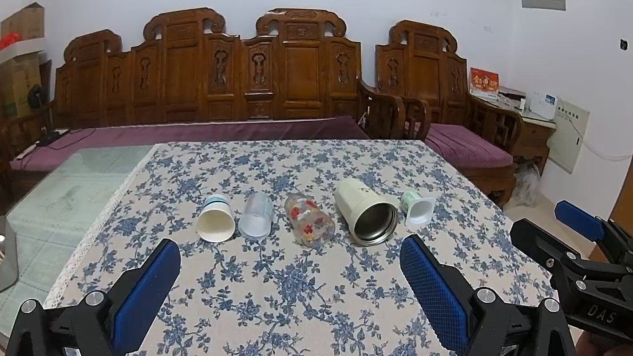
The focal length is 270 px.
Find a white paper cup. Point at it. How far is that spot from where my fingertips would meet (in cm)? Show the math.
Where the fingertips would meet: pixel (290, 233), depth ≈ 13.1 cm
White paper cup: pixel (215, 219), depth ≈ 46.9 cm
Ahead = object depth - fingertip depth = 46.9 - 13.1 = 33.8 cm
Right of the fingertips ≈ -13.4 cm
Down from the fingertips ≈ 6.7 cm
Distance = sqrt(ahead^2 + right^2 + down^2) = sqrt(33.8^2 + (-13.4)^2 + 6.7^2) = 37.0 cm
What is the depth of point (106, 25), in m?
1.337
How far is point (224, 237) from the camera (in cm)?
47.9
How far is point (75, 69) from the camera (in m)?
1.370
